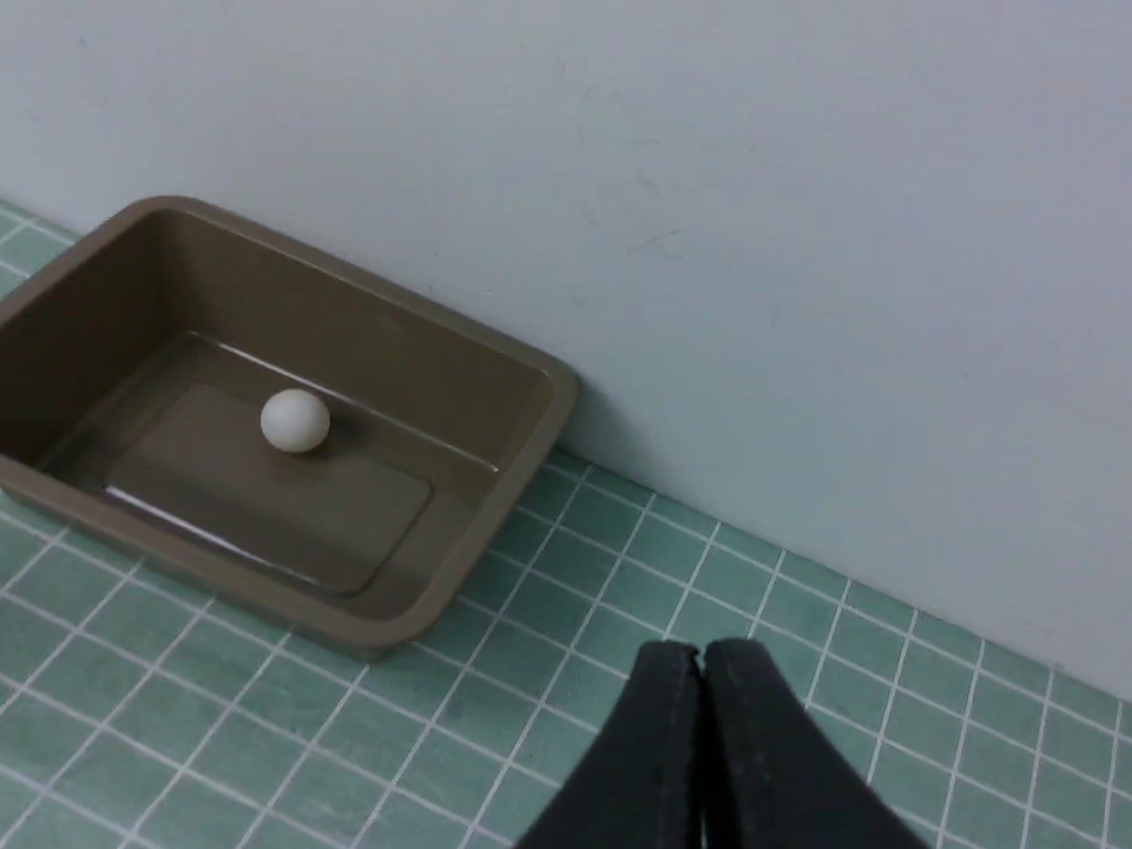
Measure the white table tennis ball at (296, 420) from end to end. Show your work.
Real size: about 4.1 cm
Edges: (260, 420), (329, 420)
Apparent size = 329 - 260 = 69 px
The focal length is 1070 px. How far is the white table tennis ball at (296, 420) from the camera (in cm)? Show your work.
Distance from the camera = focal length * real size / apparent size = 1070 * 4.1 / 69 = 63.6 cm
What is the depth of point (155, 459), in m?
0.66
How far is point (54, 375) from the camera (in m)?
0.64
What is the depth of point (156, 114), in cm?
66.8
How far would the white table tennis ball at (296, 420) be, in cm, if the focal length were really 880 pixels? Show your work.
Distance from the camera = focal length * real size / apparent size = 880 * 4.1 / 69 = 52.3 cm
